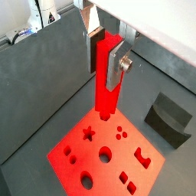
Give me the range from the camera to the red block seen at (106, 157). 35.5 centimeters
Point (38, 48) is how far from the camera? 39.1 centimeters
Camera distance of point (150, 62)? 57.8 centimeters
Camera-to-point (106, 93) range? 16.7 centimeters
